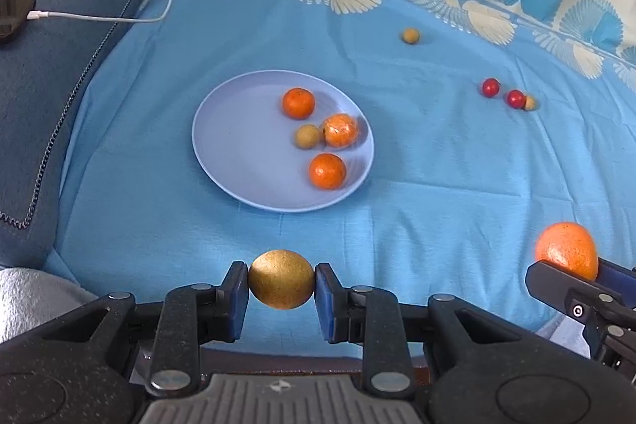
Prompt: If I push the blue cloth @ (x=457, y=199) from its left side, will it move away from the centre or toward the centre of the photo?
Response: away from the centre

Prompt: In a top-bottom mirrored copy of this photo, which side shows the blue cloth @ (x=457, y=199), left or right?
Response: right

